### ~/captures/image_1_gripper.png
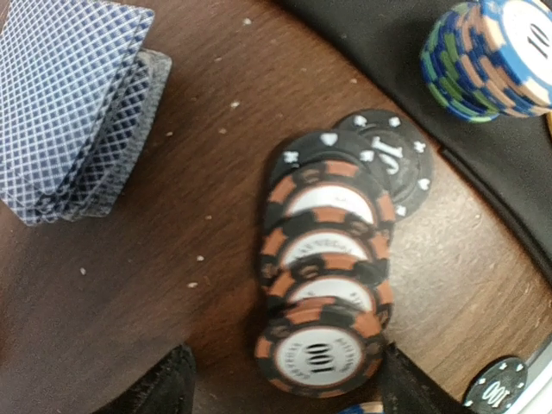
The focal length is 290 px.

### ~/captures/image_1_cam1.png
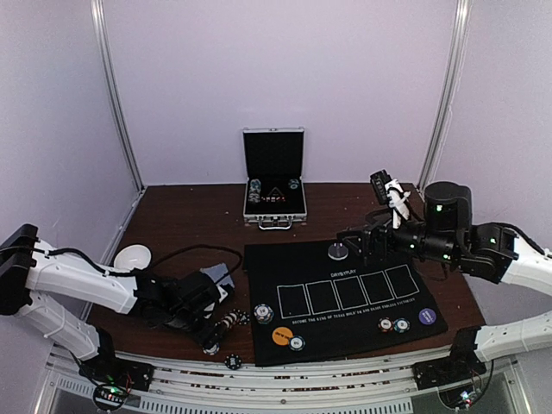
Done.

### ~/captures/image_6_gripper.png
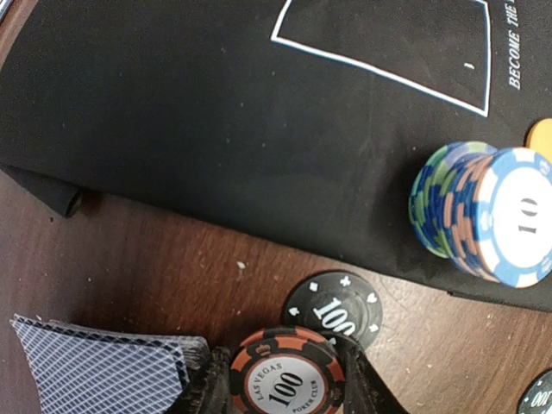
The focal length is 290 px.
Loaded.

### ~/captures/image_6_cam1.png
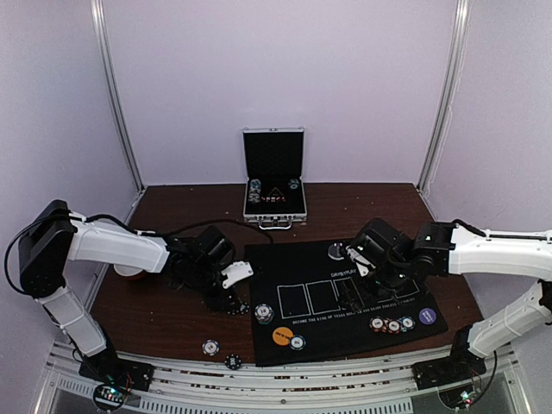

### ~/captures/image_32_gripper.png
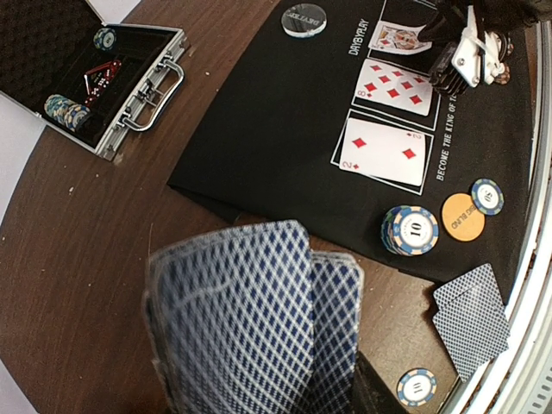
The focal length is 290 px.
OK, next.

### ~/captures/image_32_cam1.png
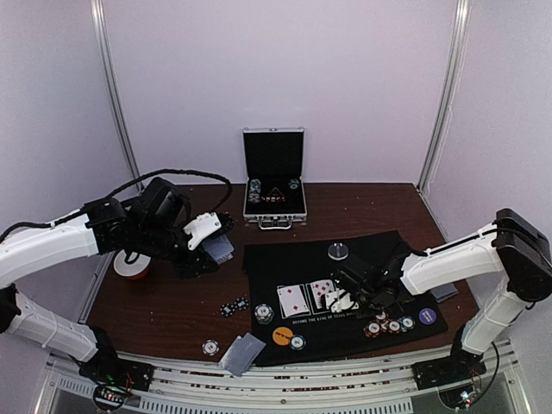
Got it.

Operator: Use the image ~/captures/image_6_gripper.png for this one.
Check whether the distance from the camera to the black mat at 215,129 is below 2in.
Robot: No.
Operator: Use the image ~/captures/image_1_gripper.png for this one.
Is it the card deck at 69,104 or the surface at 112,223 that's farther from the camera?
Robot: The surface at 112,223.
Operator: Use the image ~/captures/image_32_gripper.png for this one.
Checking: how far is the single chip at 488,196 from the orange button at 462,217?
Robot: ~1.6in.
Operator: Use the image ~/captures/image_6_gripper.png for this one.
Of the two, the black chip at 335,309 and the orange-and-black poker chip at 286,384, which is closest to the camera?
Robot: The orange-and-black poker chip.
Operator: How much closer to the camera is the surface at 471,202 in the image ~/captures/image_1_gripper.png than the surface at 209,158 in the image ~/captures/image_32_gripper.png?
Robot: 7.9in.
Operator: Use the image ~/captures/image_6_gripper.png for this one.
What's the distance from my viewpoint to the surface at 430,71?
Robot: ~3.9in.
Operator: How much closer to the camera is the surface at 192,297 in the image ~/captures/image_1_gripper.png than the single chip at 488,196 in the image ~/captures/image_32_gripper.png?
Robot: 6.0in.
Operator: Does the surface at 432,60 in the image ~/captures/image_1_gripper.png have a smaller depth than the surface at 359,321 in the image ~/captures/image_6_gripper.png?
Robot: Yes.
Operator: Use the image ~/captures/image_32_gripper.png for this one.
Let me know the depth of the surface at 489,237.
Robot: ~9.4in.
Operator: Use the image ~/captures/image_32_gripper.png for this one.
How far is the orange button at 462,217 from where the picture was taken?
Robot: ~9.8in.
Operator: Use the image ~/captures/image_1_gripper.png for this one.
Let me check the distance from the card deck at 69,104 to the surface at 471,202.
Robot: ~5.4in.
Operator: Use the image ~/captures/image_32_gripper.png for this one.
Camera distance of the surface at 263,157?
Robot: ~11.4in.
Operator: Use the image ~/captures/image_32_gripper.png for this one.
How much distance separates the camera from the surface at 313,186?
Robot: ~10.9in.
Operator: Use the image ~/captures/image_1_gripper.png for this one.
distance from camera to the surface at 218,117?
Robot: ~3.6in.
